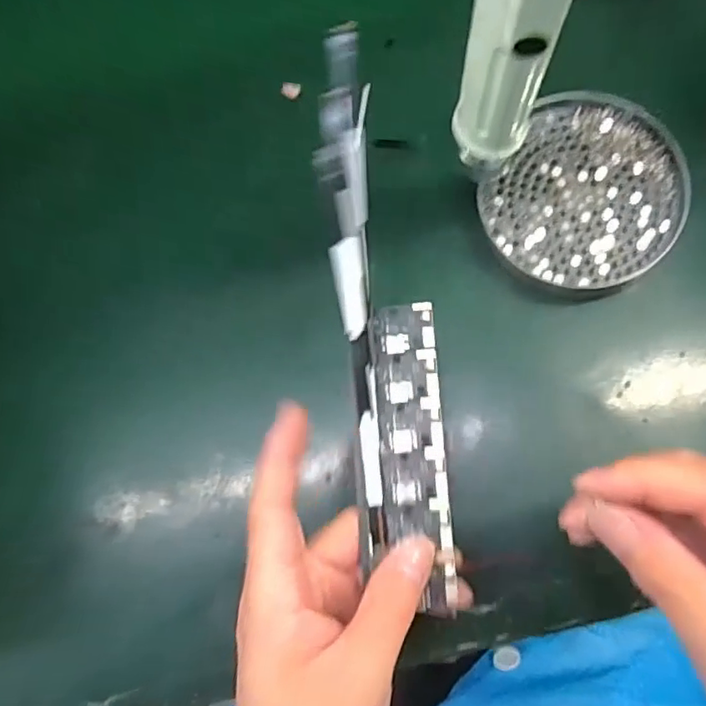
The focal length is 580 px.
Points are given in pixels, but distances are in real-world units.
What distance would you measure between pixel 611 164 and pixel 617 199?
0.84 inches

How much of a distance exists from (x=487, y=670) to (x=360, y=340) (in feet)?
1.003

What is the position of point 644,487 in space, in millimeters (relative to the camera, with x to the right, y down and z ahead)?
(98, 45, 178)

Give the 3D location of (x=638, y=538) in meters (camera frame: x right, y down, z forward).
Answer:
(0.099, 0.064, 0.183)

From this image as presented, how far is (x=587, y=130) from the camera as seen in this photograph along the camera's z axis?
1.062 feet

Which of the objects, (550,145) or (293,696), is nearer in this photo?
(293,696)

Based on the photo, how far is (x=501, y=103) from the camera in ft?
0.770

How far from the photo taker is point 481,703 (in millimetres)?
389

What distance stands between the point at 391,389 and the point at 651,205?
18.6 cm

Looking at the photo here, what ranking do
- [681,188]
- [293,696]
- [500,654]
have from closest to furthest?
[293,696] → [681,188] → [500,654]

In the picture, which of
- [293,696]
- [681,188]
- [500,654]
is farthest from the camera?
[500,654]

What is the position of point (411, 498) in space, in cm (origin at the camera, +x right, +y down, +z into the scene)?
(2.7, 6.3, 24.5)

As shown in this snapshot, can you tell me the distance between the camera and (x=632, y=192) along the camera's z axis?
310 millimetres

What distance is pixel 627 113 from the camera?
1.043ft

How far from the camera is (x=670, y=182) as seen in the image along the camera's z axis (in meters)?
0.305

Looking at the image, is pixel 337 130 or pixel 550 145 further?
pixel 550 145

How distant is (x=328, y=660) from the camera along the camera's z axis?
21.7 centimetres

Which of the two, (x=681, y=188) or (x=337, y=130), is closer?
(x=337, y=130)

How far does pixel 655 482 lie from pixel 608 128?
0.754 ft

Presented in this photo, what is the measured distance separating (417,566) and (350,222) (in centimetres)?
14.0

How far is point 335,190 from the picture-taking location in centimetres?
22.4

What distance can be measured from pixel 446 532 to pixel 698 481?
0.105 m

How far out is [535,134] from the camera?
32.8cm
